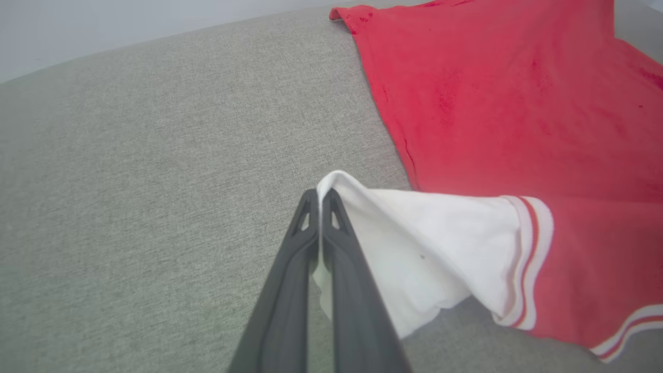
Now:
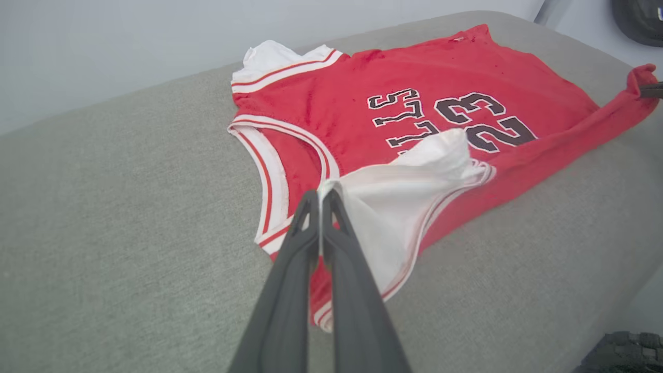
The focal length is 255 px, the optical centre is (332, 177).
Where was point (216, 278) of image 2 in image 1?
[245, 264]
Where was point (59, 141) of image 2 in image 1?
[81, 83]
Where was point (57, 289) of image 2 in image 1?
[60, 253]
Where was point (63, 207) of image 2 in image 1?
[77, 157]
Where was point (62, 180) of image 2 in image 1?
[80, 125]
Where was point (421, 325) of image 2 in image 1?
[501, 359]
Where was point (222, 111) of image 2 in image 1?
[263, 63]
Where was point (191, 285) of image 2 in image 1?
[214, 269]
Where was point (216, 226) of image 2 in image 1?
[249, 199]
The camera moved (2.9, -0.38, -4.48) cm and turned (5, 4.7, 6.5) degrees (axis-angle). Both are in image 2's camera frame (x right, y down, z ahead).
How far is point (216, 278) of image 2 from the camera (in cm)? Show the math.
In image 1: (245, 264)
Lens distortion: small
With the camera's turn undone = (245, 264) rotated by (-5, -4.7, -6.5) degrees = (230, 304)
Shift in y = 304 - 278 = 26 px
Pixels from centre = 304 - 177 = 127 px
Depth = (focal length × move down - pixels from centre × move ahead) / shift = (255 × (-0.38) - 127 × (-4.48)) / 26 = (-96.9 - (-568.96)) / 26 = 472.06 / 26 = 18.2 cm
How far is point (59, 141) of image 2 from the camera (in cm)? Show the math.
In image 1: (81, 83)
Lens distortion: too large to triangulate
Estimated depth ≈ 28.7 cm
